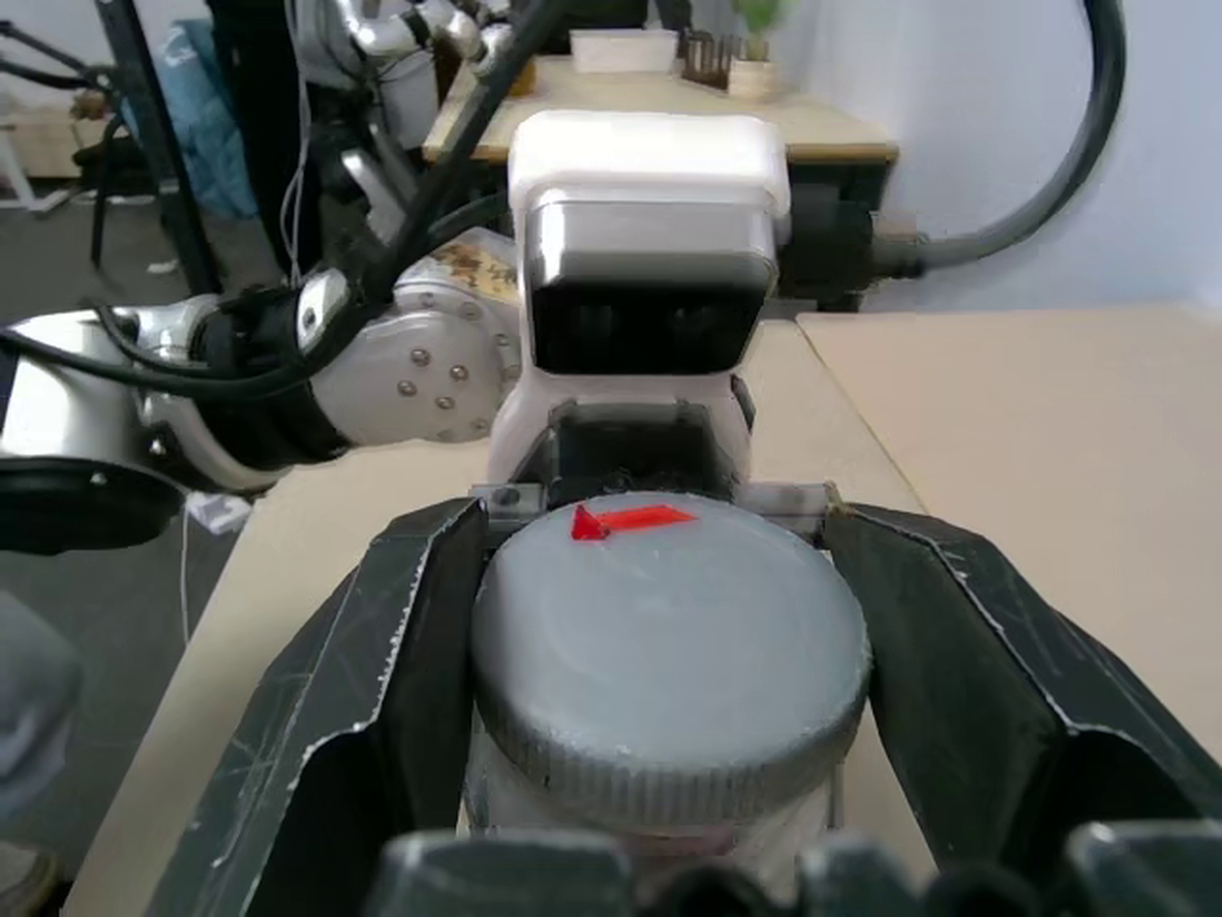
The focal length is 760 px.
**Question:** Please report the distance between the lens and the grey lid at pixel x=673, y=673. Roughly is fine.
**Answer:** 8 centimetres

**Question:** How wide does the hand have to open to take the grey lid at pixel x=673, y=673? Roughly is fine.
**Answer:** 4 centimetres

